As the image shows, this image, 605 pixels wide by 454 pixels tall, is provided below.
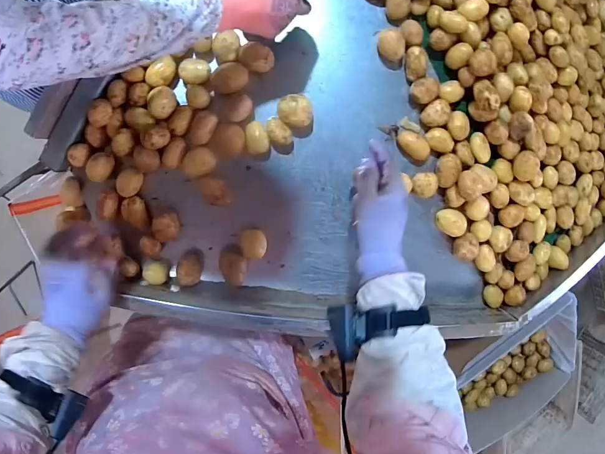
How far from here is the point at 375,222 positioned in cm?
45.4

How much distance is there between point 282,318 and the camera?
0.525 meters

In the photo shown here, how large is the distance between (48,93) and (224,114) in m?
0.257

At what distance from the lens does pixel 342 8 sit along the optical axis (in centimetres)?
51.1

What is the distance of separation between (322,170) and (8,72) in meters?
0.430

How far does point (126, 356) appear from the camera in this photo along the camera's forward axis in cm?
56.5

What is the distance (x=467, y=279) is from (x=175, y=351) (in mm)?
514

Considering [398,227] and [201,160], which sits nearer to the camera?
[398,227]

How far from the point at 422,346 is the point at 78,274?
15.89 inches

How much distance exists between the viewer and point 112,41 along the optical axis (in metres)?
0.275

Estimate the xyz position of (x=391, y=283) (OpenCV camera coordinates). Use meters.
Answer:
(0.102, 0.065, 0.422)

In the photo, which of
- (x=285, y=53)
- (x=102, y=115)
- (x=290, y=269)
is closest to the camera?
(x=102, y=115)

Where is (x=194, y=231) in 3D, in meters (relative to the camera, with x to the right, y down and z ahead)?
(-0.163, 0.007, 0.566)

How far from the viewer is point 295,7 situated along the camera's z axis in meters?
0.392

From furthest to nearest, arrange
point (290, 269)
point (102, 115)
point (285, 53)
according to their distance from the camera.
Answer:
1. point (290, 269)
2. point (285, 53)
3. point (102, 115)

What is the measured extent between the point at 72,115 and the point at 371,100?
44.4 centimetres

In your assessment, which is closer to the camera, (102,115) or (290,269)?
(102,115)

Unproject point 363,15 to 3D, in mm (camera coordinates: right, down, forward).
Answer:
(109, -314, 519)

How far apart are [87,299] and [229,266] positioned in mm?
204

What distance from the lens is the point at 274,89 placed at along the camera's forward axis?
532 mm

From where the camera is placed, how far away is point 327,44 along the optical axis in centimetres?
52.1

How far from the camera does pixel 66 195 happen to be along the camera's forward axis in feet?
1.647

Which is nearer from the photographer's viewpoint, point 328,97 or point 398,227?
point 398,227
